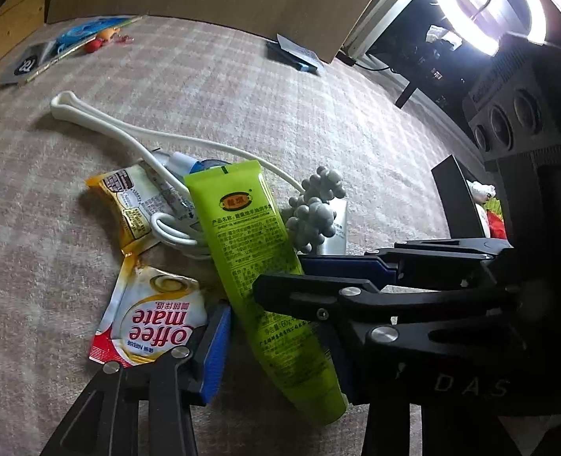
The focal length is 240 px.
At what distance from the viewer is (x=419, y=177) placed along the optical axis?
11.07 inches

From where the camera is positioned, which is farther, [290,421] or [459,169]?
[459,169]

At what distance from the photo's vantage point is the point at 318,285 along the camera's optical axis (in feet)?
0.284

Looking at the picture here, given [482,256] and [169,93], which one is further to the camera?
[169,93]

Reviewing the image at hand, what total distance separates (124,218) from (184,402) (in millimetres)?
95

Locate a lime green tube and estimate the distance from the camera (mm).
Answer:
[261, 258], 111 mm

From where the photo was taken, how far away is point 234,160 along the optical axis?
0.164 metres

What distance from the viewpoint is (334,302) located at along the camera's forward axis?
2.97 inches

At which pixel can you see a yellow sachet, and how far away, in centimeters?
(129,206), 11.3 centimeters

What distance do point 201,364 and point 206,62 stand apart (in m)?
0.264

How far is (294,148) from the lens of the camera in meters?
0.195

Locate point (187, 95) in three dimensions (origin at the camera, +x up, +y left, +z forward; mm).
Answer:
(114, 79, 175)

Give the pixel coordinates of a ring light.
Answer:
(485, 9)

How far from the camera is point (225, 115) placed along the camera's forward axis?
0.181 metres

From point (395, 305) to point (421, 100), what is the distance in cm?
63.4

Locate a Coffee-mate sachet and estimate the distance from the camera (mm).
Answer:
[152, 316], 98 mm

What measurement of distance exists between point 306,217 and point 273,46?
0.977 feet

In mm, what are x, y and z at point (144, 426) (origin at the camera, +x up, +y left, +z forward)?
(-98, 69, 76)

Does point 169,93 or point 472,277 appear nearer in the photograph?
point 472,277

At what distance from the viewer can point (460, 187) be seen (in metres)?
0.260

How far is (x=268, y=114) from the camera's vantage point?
0.202m
